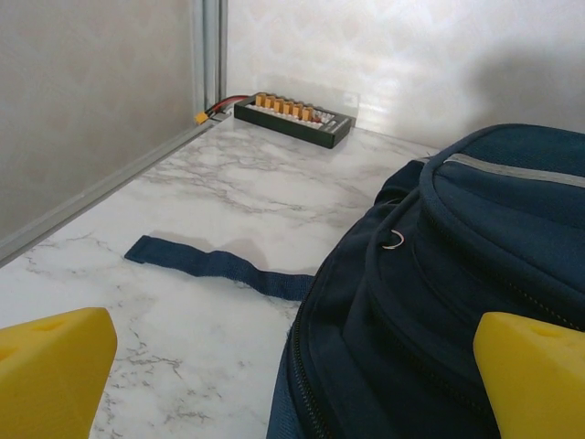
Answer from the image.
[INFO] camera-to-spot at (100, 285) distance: 23.3 centimetres.
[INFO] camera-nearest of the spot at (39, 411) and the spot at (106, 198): The spot at (39, 411).
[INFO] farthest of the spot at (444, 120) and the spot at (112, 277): The spot at (444, 120).
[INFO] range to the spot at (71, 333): 7.9 centimetres.
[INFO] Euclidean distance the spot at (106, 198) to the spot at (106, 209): 4.0 centimetres.
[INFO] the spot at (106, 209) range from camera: 29.5 centimetres.
